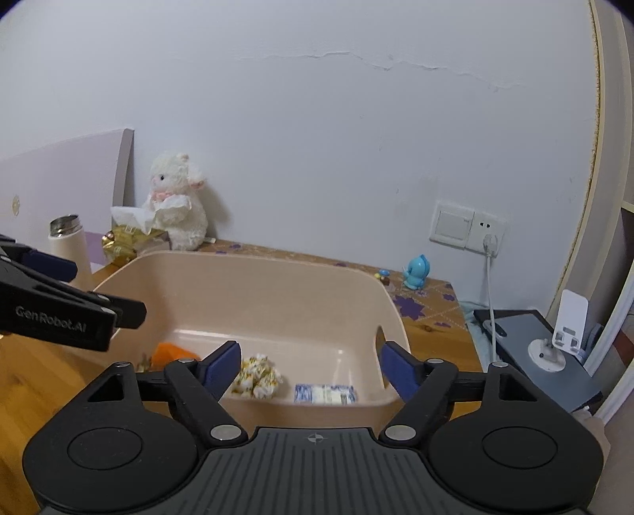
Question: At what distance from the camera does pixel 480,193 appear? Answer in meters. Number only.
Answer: 0.540

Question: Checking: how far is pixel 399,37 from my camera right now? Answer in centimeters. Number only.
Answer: 43.4

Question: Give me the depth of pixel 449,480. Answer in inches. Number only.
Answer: 1.6

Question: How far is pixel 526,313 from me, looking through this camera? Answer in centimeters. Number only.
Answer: 57.7

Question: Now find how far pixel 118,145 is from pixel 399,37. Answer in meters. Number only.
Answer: 0.725

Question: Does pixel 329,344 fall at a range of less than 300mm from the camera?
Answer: No

